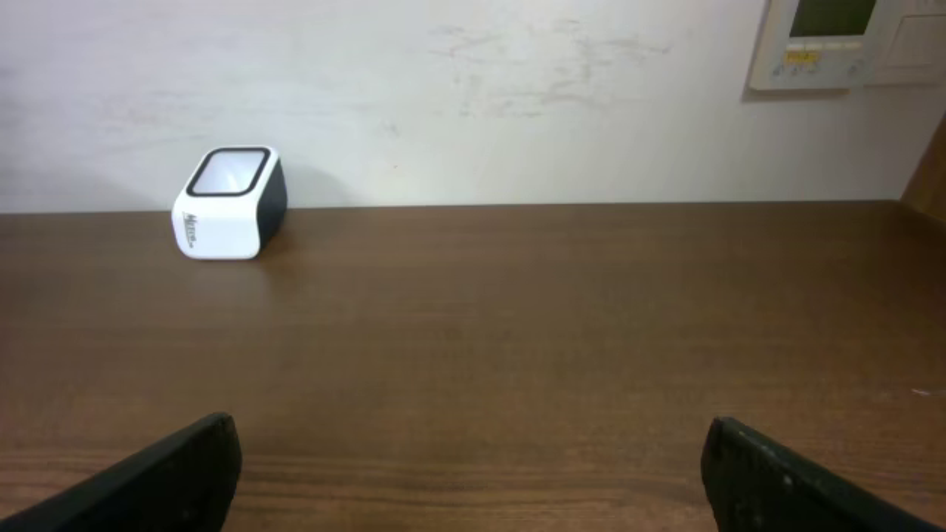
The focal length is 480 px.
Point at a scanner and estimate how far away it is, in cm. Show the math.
Location: (229, 203)
Opposite edges: (175, 203), (287, 203)
Apparent size = 287 − 175 = 112 px
Physical size ≈ 11.6 cm
Distance = focal length × physical size ÷ apparent size = 480 × 11.6 ÷ 112 = 49.7 cm
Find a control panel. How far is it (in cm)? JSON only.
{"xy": [843, 42], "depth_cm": 53.9}
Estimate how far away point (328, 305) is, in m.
0.435
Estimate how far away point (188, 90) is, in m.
0.559
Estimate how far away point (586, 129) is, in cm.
58.6
